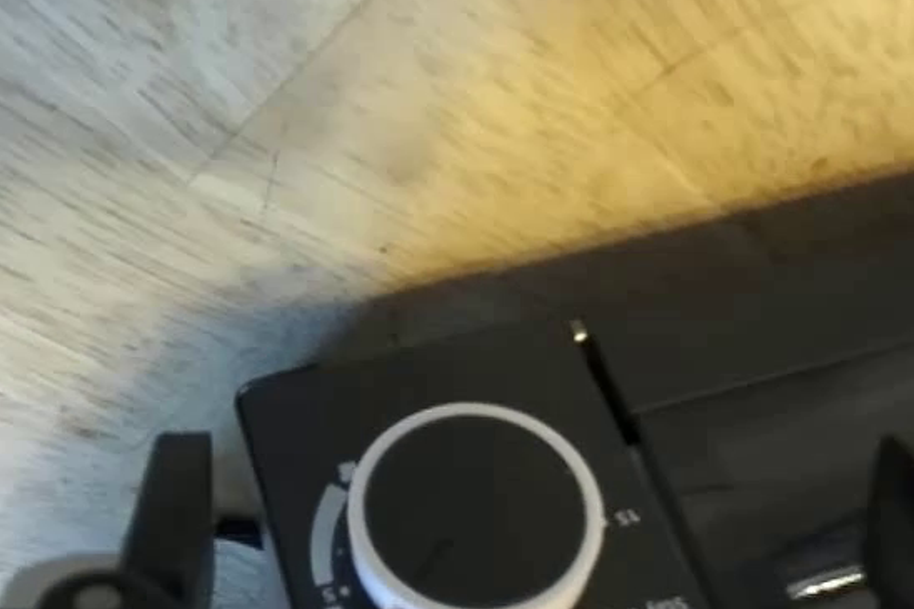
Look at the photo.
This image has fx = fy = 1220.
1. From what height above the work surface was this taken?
The camera is at 7.5 inches.
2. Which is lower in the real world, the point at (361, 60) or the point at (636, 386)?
The point at (361, 60) is lower.
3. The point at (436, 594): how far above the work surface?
Its height is 3.2 inches.
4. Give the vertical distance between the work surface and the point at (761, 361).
It's 1.7 inches up.
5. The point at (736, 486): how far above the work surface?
Its height is 2.7 inches.
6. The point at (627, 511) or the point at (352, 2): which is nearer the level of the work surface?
The point at (352, 2) is lower.
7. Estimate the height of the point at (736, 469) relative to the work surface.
It's 2.6 inches up.
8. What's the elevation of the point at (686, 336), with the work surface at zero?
It's 1.3 inches up.
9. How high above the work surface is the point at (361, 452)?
It's 1.8 inches up.
